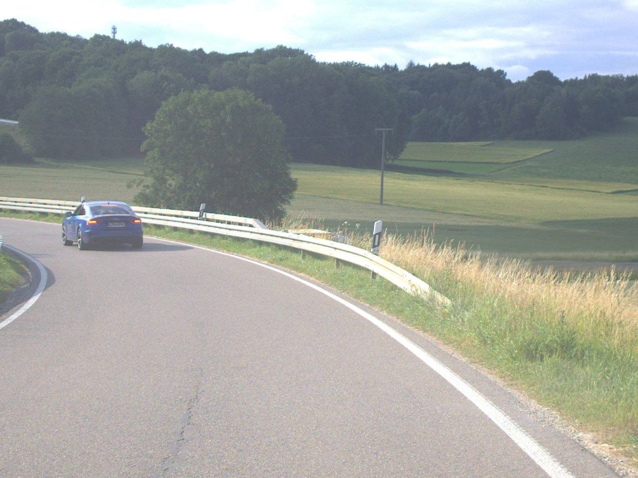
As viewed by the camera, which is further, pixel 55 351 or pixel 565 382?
pixel 55 351

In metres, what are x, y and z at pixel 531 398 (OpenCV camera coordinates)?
(1.68, 1.26, 11.76)

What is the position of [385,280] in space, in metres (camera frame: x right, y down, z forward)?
(1.10, 0.69, 24.57)

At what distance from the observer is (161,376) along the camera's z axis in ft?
43.9

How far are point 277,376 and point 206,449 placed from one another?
4041mm

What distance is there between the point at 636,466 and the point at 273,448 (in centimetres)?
224

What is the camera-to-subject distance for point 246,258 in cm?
3520

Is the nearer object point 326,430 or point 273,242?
point 326,430

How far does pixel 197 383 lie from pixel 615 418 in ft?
14.0

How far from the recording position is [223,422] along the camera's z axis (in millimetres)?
10515

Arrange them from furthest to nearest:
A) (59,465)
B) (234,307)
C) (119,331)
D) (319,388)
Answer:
(234,307)
(119,331)
(319,388)
(59,465)

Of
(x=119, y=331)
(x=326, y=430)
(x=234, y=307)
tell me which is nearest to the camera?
(x=326, y=430)

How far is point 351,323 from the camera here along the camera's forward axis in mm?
18720

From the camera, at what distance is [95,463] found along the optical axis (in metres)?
8.83

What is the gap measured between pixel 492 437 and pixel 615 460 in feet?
3.45

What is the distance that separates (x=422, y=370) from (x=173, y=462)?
5.09m

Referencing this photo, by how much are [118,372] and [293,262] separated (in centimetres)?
1956

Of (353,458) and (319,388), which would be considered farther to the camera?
(319,388)

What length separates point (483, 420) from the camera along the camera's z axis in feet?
34.4

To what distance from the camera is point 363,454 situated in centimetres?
911

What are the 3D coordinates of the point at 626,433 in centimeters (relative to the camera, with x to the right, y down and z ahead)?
(198, 125, 957)

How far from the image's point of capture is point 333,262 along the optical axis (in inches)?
1200

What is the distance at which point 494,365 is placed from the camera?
14.0m
